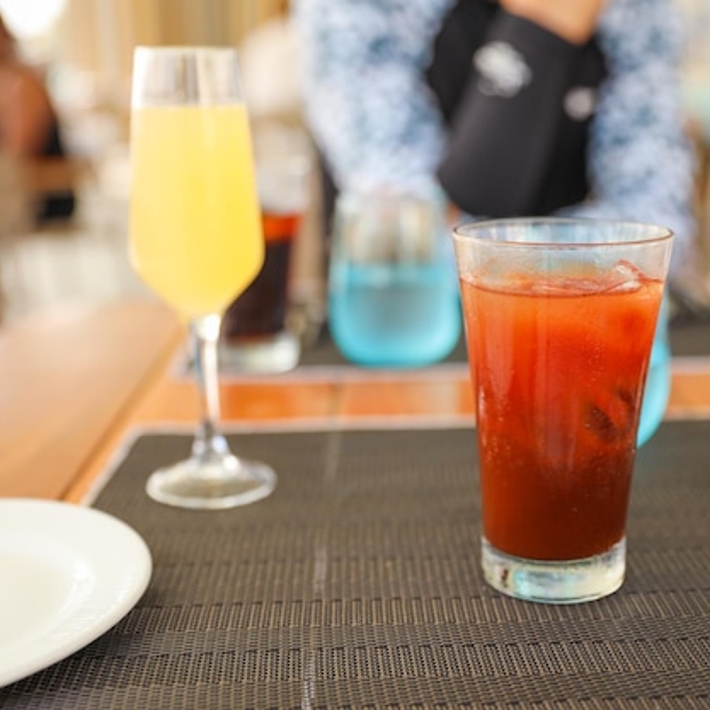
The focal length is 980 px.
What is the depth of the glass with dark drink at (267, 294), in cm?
105.4
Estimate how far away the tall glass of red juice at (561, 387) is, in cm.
52.6
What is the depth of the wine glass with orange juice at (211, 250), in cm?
73.0
